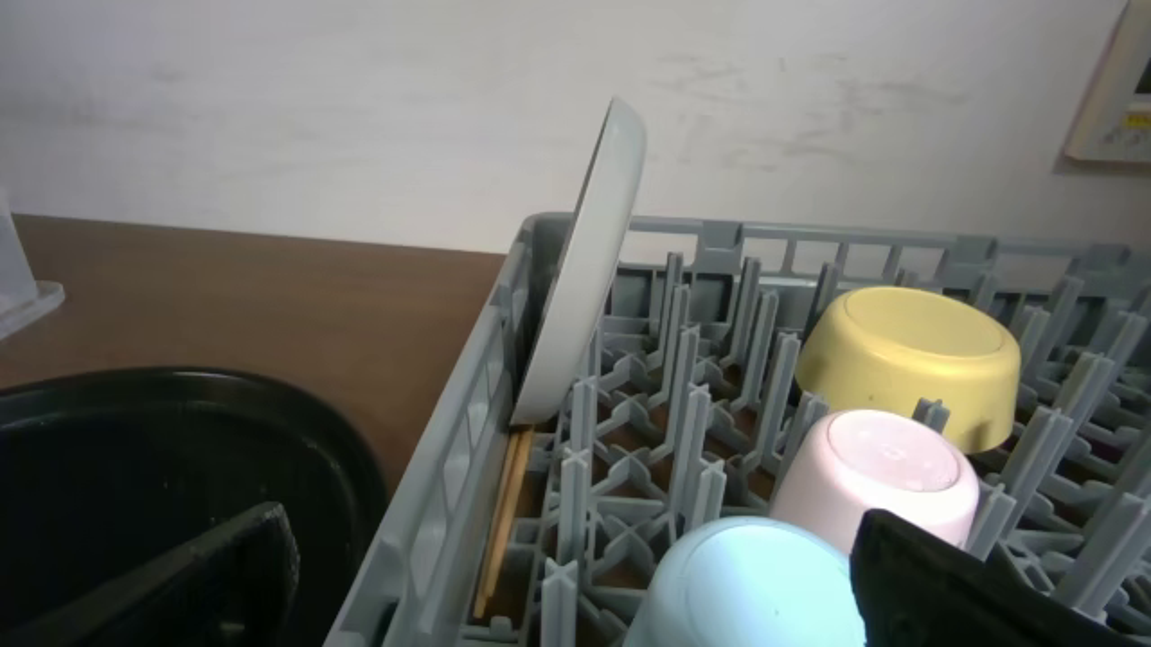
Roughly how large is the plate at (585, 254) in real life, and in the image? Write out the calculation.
Physical size ≈ 15.6 cm
Opposite edges: (537, 423), (635, 112)
Apparent size = sqrt((635 - 537)^2 + (423 - 112)^2) = 326 px
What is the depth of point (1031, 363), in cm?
41.8
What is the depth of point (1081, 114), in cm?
54.5
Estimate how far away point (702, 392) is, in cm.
26.9
